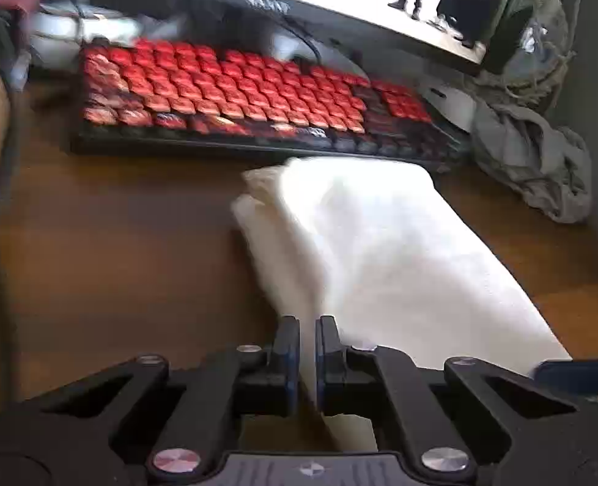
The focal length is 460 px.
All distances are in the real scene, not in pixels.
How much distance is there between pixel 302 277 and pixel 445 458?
13.2cm

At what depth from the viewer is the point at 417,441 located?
66mm

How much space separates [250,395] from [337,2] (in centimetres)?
40.3

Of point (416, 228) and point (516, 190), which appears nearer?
point (416, 228)

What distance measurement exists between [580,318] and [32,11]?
0.472 meters

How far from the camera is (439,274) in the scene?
204 millimetres

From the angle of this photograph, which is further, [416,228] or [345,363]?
[416,228]

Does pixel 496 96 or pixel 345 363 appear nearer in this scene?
pixel 345 363

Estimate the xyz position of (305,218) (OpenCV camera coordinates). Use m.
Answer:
(0.003, -0.011, 0.208)

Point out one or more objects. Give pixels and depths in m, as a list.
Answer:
- red keyboard (247, 95): 0.344 m

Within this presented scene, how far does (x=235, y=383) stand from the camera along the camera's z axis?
90mm

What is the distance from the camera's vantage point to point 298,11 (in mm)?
388

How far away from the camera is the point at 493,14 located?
472mm

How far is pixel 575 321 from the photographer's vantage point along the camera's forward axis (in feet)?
1.052

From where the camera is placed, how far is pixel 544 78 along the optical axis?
0.533m

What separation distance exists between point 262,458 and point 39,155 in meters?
0.262

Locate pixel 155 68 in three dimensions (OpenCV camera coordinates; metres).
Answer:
(-0.110, -0.132, 0.318)

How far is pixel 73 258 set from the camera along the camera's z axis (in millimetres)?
204
